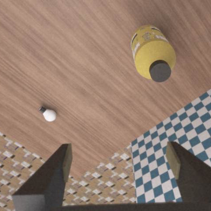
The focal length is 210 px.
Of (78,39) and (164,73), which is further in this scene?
(78,39)

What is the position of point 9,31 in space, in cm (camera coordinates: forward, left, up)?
(42.7, 18.9, 14.6)

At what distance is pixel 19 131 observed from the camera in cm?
57.0

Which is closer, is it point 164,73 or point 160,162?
point 164,73

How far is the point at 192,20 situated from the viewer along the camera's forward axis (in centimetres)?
40.2

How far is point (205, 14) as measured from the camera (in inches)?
15.56

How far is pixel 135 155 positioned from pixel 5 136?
4.142 ft

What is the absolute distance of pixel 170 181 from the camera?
801mm

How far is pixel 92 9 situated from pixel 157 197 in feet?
2.29

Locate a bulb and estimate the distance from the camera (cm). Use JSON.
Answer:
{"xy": [48, 114], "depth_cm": 50.8}

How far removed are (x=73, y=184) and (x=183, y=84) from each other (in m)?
1.95

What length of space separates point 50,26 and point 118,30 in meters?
0.14

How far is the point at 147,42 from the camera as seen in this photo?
0.33 meters

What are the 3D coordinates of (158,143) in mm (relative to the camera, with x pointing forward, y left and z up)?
(984, -249, -176)

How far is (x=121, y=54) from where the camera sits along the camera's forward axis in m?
0.45

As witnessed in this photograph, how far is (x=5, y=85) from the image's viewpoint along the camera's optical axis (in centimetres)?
49.6

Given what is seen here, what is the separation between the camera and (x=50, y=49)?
17.49 inches

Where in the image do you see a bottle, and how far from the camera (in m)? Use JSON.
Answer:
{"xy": [152, 53], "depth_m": 0.314}
